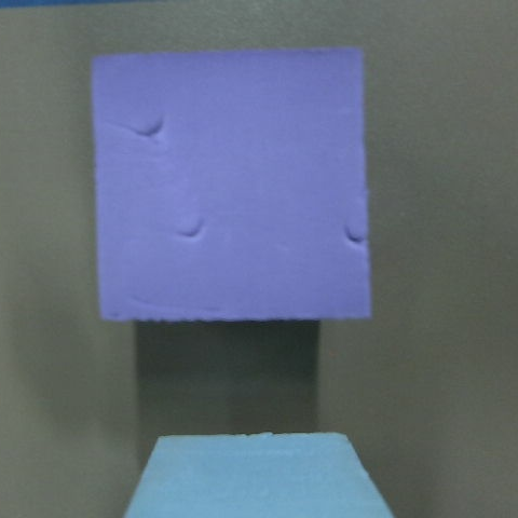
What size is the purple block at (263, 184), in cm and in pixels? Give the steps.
Physical span ≈ 6.0 cm
Endpoints: (96, 190), (364, 182)
Apparent span = √((364 − 96)² + (190 − 182)²) = 268 px
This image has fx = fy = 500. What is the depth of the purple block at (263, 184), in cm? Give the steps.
Depth = focal length × physical span ÷ apparent span = 500 × 6.0 ÷ 268 = 11.2 cm
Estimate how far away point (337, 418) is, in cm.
17.1
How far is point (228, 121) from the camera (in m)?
0.11
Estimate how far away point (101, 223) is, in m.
0.11
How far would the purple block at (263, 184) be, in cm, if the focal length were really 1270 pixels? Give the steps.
Depth = focal length × physical span ÷ apparent span = 1270 × 6.0 ÷ 268 = 28.4 cm
